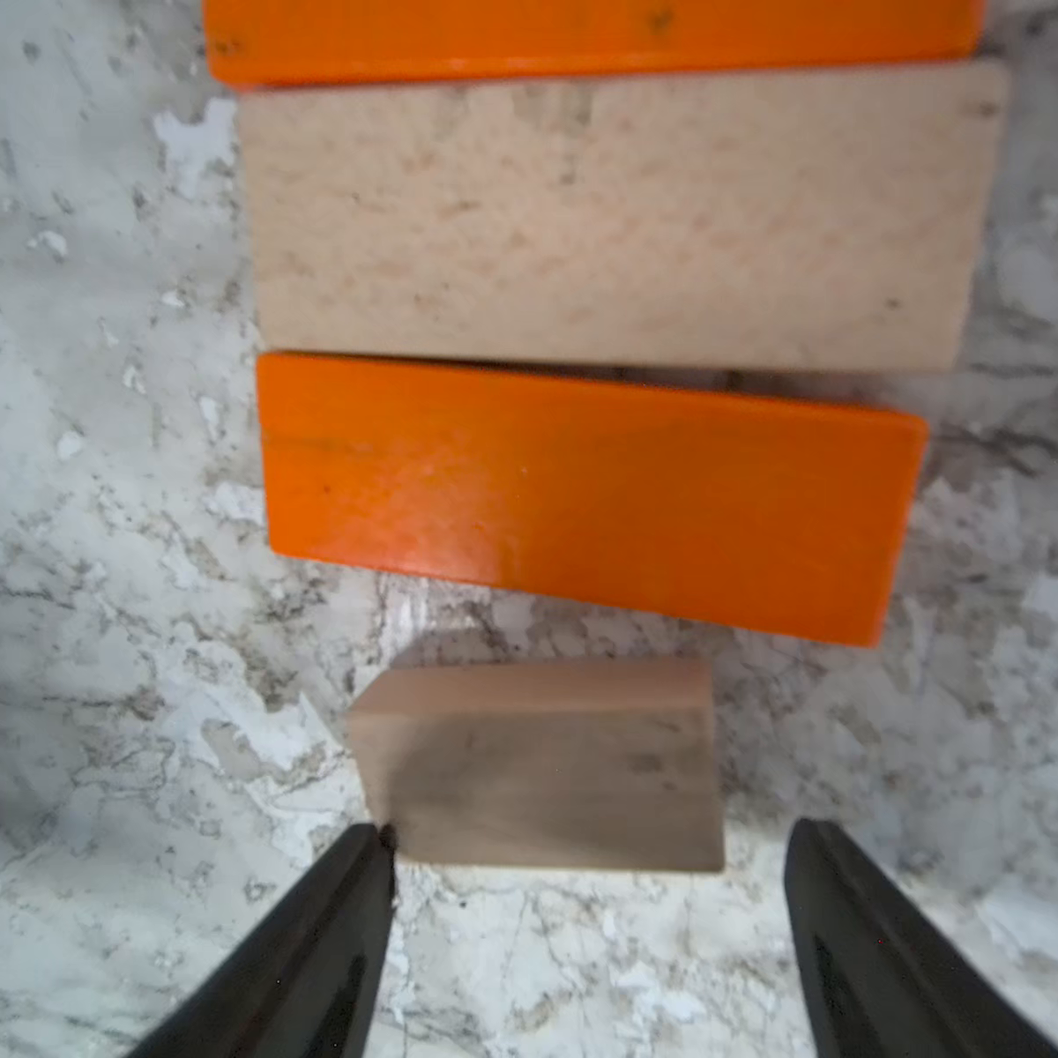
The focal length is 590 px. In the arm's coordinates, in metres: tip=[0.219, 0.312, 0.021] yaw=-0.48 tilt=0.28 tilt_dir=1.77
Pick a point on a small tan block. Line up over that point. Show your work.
Small tan block: at (540, 759)
Where the gripper would land: (578, 864)
Error right in the picture ≈ -0.005 m
Error up in the picture ≈ 0.019 m
Picture right, in the arm's axes = (cos(yaw), sin(yaw)) = (cos(-0.48), sin(-0.48)) = (0.887, -0.462)
Picture up, in the arm's axes = (-sin(yaw), cos(yaw)) = (0.462, 0.887)
Move = error right * picture right + error up * picture up = -0.005 * (0.887, -0.462) + 0.019 * (0.462, 0.887) = (0.004, 0.019) m
Goal = tip + move = (0.219, 0.312) + (0.004, 0.019) = (0.223, 0.331) m
Length of the move = sqrt(0.004^2 + 0.019^2) = 0.019 m
Lined up already (within 0.02 m)? 0.019 < 0.02, so yes
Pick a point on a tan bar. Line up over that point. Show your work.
Tan bar: at (613, 219)
Where the gripper would land: (578, 864)
Error right in the picture ≈ 0.004 m
Error up in the picture ≈ 0.088 m
Picture right, in the arm's axes = (cos(yaw), sin(yaw)) = (cos(-0.48), sin(-0.48)) = (0.887, -0.462)
Picture up, in the arm's axes = (-sin(yaw), cos(yaw)) = (0.462, 0.887)
Move = error right * picture right + error up * picture up = 0.004 * (0.887, -0.462) + 0.088 * (0.462, 0.887) = (0.044, 0.076) m
Goal = tip + move = (0.219, 0.312) + (0.044, 0.076) = (0.263, 0.388) m
Length of the move = sqrt(0.044^2 + 0.076^2) = 0.088 m
Lined up already (within 0.02 m)? 0.088 >= 0.02, so no
